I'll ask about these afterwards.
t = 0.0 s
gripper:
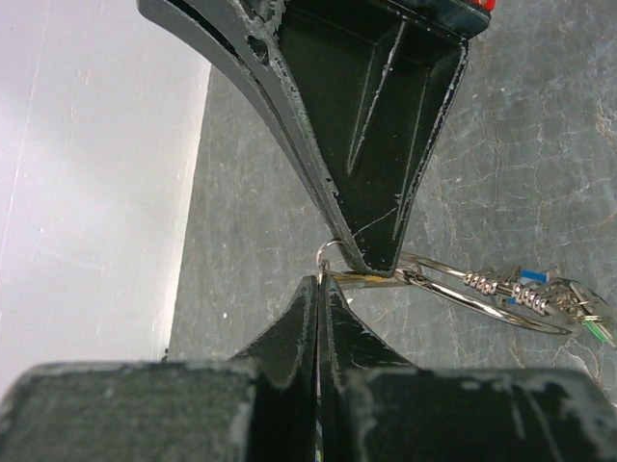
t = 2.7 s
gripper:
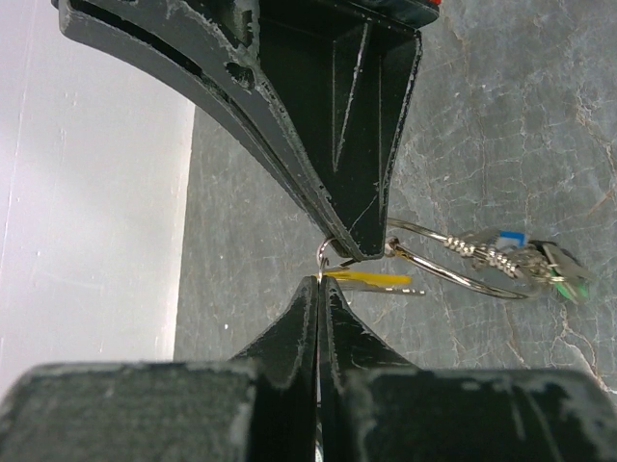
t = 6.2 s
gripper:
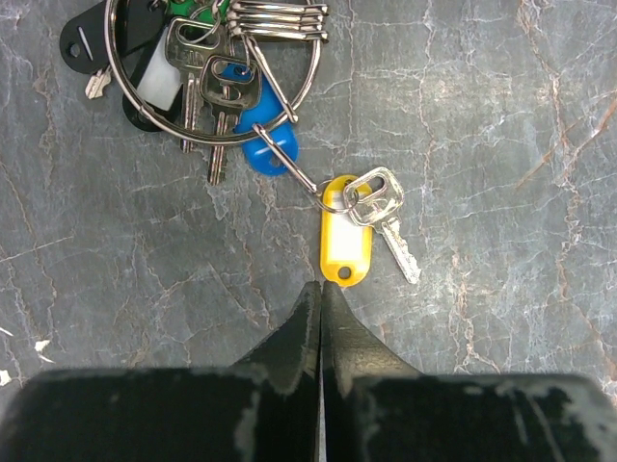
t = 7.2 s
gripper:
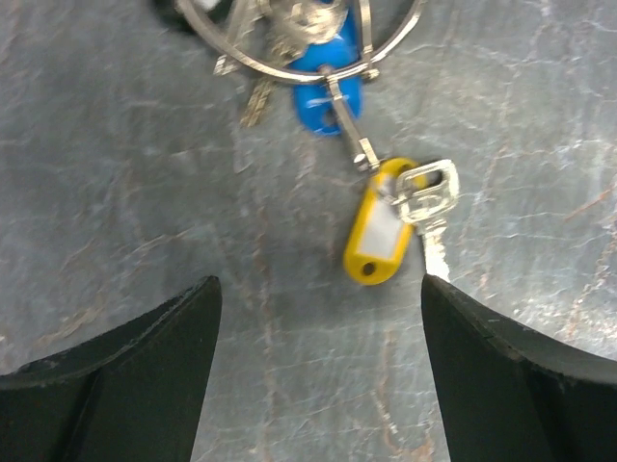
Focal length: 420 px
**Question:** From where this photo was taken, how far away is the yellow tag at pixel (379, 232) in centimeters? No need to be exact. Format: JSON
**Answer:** {"value_cm": 15}

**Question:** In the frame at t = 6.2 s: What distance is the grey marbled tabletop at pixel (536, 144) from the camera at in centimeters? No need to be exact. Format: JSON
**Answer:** {"value_cm": 17}

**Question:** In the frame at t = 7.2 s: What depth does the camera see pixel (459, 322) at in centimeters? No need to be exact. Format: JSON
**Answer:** {"value_cm": 10}

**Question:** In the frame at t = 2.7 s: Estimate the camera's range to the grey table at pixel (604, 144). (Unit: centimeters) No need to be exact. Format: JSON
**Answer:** {"value_cm": 27}

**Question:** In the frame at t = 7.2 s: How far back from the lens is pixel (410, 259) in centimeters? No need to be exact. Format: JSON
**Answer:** {"value_cm": 16}

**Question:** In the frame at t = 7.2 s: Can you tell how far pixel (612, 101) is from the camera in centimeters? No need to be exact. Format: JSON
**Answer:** {"value_cm": 15}

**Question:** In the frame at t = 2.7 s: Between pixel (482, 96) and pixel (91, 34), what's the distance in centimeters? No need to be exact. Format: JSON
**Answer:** {"value_cm": 31}

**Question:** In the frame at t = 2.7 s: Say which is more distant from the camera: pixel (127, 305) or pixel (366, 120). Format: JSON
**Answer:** {"value": "pixel (127, 305)"}

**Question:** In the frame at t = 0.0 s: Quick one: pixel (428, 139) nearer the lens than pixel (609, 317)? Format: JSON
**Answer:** {"value": true}

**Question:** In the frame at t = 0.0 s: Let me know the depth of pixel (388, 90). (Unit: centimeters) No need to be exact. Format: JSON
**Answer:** {"value_cm": 14}

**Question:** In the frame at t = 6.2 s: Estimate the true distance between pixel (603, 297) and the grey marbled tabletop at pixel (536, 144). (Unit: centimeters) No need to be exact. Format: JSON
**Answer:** {"value_cm": 8}

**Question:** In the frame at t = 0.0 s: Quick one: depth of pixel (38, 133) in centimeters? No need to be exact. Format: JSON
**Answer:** {"value_cm": 58}

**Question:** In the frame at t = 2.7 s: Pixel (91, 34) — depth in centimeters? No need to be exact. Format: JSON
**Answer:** {"value_cm": 11}

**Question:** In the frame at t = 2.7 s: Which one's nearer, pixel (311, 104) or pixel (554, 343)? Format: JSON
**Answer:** {"value": "pixel (311, 104)"}

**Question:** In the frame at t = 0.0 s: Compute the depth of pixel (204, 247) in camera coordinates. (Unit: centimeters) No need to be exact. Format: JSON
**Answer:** {"value_cm": 64}

